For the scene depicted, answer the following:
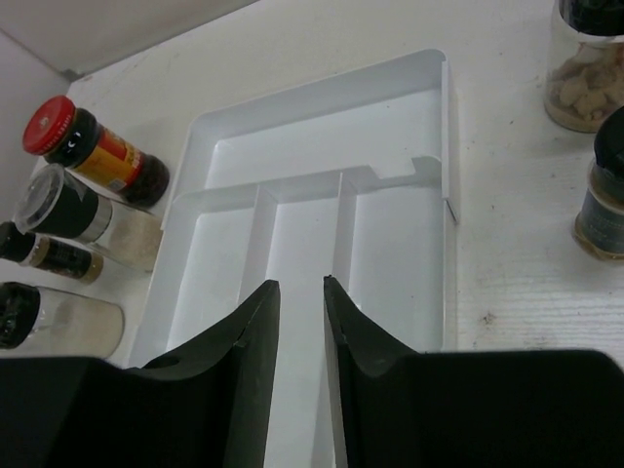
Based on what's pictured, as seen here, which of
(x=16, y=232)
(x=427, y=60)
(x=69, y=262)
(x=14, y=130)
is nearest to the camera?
(x=427, y=60)

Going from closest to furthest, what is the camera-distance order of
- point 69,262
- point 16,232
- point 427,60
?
point 427,60 < point 16,232 < point 69,262

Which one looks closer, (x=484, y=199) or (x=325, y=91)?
(x=484, y=199)

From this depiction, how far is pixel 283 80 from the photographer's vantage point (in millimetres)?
436

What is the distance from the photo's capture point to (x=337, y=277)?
0.28 meters

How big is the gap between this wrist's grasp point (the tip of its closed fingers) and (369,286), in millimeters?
151

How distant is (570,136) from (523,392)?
300 millimetres

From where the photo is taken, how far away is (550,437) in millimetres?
29

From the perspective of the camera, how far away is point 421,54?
30.2 centimetres

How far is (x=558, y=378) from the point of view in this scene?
32 millimetres

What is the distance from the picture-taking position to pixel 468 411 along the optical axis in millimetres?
30

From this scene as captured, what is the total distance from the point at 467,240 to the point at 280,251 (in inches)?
6.12

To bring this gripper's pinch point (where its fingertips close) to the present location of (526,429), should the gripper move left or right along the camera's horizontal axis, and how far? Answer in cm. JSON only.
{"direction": "right", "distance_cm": 2.1}

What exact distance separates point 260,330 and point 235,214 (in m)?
0.30

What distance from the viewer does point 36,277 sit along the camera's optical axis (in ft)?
1.73

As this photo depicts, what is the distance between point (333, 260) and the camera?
0.28 metres

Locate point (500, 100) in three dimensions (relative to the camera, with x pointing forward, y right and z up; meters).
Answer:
(0.302, 0.149, 0.109)

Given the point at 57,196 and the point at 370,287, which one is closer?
the point at 370,287

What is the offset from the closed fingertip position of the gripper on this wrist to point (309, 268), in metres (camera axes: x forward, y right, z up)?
(0.172, 0.002, -0.007)

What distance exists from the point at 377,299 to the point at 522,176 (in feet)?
0.45

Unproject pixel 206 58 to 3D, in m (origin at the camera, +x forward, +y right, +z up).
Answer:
(0.531, -0.150, 0.249)

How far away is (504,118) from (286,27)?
0.30 m

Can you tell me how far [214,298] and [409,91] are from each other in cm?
26.0

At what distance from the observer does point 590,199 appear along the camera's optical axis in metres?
0.19

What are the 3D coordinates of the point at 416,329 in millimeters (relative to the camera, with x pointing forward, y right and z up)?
(264, 71, -63)

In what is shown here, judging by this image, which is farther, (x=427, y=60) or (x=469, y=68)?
(x=469, y=68)

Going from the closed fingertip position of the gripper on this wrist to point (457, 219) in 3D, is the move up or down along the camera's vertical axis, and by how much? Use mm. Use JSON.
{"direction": "up", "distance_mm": 32}
